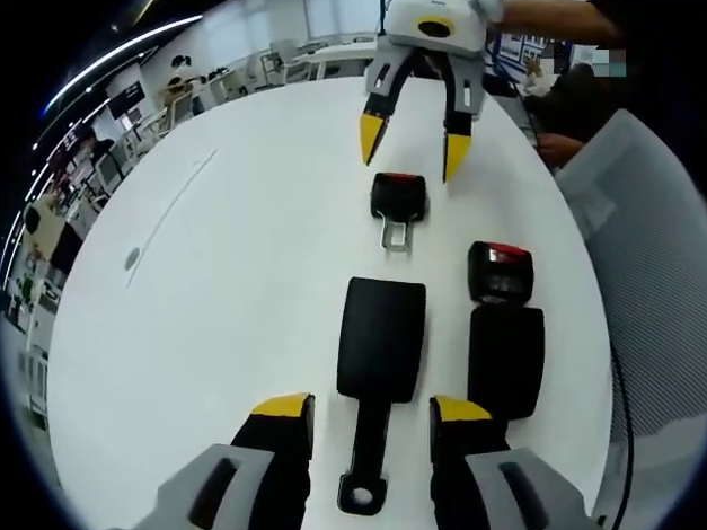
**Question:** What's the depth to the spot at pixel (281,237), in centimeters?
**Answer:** 21.6 cm

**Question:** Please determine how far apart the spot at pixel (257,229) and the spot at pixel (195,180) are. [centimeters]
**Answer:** 20.7 cm

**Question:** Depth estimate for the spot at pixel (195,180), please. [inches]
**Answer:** 12.2 in

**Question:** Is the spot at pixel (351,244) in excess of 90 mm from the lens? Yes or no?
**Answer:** yes

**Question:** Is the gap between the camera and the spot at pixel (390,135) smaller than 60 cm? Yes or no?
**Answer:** yes

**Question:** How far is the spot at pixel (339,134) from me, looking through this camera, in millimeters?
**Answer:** 311 mm

